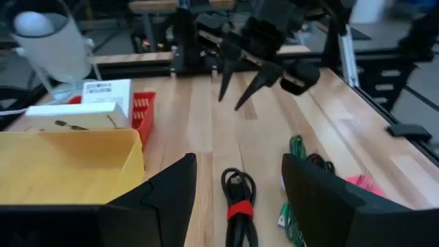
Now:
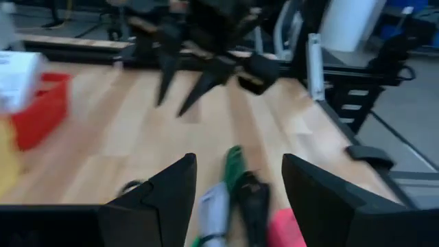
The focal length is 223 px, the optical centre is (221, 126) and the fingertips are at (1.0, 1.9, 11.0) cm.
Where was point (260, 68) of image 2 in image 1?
[304, 73]
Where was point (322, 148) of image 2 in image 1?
[365, 129]
